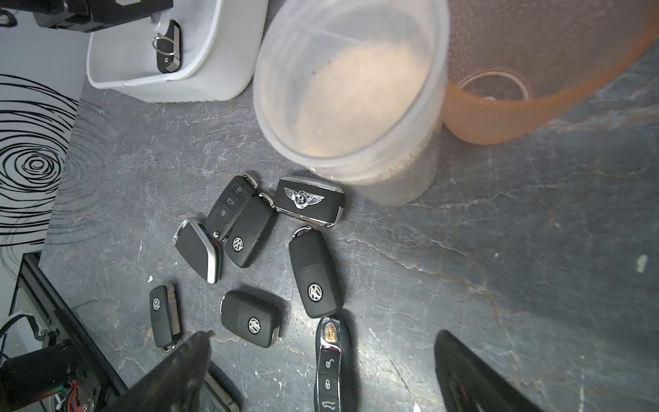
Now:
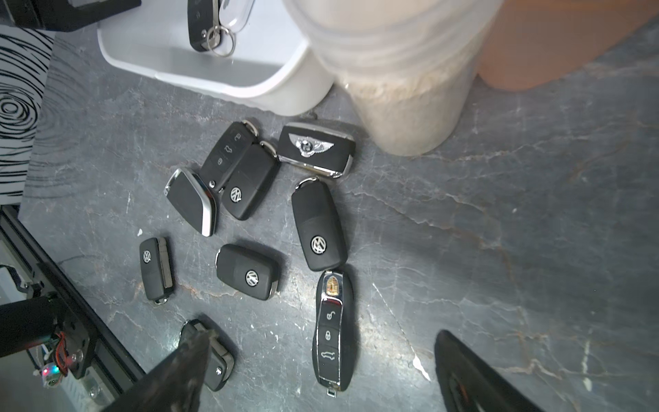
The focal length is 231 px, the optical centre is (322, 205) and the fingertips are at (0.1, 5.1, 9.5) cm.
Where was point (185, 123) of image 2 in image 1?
[192, 176]
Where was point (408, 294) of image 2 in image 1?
[403, 339]
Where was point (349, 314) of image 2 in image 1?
[347, 361]
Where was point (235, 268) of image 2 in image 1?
[238, 315]
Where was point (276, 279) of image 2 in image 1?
[277, 326]
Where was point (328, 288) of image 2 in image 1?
[326, 335]
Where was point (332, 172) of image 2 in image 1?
[325, 223]
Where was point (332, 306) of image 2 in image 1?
[331, 354]
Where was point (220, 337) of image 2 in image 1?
[225, 384]
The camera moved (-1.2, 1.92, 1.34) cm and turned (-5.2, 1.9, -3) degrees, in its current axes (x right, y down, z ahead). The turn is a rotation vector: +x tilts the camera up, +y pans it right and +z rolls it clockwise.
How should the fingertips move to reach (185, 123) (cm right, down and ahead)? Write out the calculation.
Match in image 1: (192, 176)
Lens distortion: small, but non-square pixels can throw off triangulation
Depth by eye ≈ 26.4 cm
Right of the camera ≈ -15.7 cm
Down from the camera ≈ -8.7 cm
From the fingertips = (right, down, depth) - fingertips = (-15.7, -8.7, 26.4) - (0.1, 5.1, 9.5) = (-15.8, -13.8, 16.9) cm
Would closing now pinch that exact spot? no
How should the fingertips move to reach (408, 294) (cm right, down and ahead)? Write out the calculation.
Match in image 1: (403, 339)
Lens distortion: small
Corrected for the turn = (403, 339) rotated by (5.2, -1.9, 3) degrees = (385, 315)
Shift in x = 385 - 408 = -23 px
Pixels from centre = 385 - 322 = 63 px
Depth = (focal length · move right - pixels from centre · move ahead) / shift = (231 · (-1.2) - 63 · 1.34) / (-23) = (-277.2 - 84.42) / (-23) = -361.62 / (-23) = 15.7 cm
Right of the camera ≈ 5.9 cm
Down from the camera ≈ 5.7 cm
From the fingertips = (right, down, depth) - fingertips = (5.9, 5.7, 15.7) - (0.1, 5.1, 9.5) = (5.8, 0.6, 6.2) cm
Would closing now pinch that exact spot? no
